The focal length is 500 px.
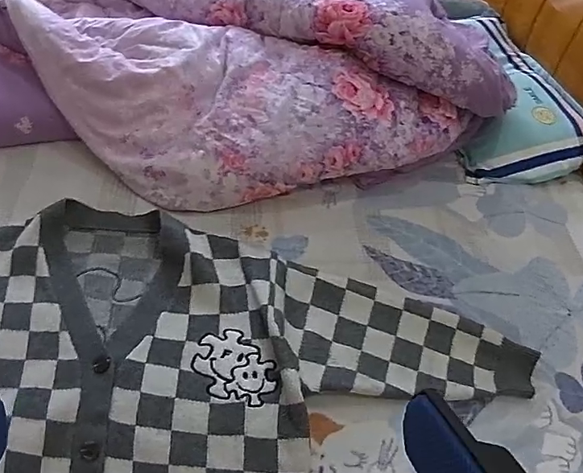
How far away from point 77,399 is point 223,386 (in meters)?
0.19

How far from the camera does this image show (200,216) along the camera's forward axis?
831mm

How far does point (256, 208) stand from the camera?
864 millimetres

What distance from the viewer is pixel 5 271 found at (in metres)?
0.68

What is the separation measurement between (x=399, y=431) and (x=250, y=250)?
35.8cm

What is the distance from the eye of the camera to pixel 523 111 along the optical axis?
3.494ft

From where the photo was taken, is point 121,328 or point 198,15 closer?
point 121,328

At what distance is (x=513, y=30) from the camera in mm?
1344

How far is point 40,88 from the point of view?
2.823ft

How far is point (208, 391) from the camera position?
2.064 ft

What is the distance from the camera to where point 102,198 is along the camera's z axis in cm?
81.4

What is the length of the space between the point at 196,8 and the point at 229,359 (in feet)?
2.57

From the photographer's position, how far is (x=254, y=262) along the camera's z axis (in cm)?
76.7

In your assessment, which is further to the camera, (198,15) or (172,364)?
(198,15)

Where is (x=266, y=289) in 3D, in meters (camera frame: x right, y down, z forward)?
(-0.035, 0.078, 0.729)

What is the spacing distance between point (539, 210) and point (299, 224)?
54.0cm

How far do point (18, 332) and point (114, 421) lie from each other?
0.20 meters

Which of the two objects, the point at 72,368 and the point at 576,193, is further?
the point at 576,193

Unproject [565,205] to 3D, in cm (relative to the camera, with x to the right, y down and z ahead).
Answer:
(62.3, -7.4, 100.9)

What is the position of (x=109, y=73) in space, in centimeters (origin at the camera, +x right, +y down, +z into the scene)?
(-31.9, -30.1, 83.4)

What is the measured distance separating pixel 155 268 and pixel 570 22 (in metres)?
1.22
